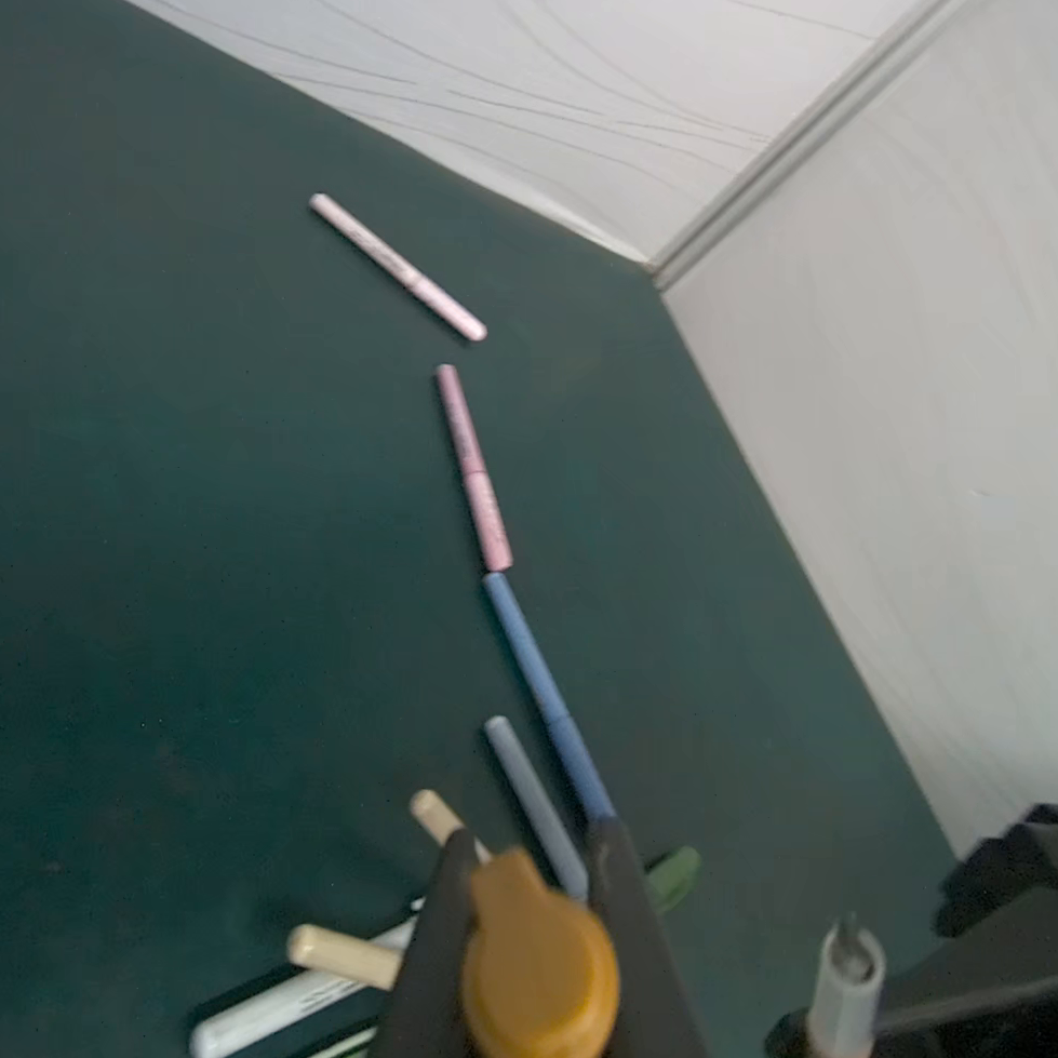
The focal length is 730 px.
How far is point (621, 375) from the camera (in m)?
0.67
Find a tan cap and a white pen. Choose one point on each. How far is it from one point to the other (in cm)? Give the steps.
Tan cap: at (543, 962), depth: about 7.3 cm
White pen: at (326, 205), depth: about 47.8 cm
Gap across the image: about 24.1 cm
Depth gap = 47.8 - 7.3 = 40.5 cm
Total distance = sqrt(gap across the image^2 + depth gap^2) = sqrt(24.1^2 + 40.5^2) = 47.1 cm
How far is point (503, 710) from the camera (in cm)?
36.2
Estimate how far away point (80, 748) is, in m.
0.23
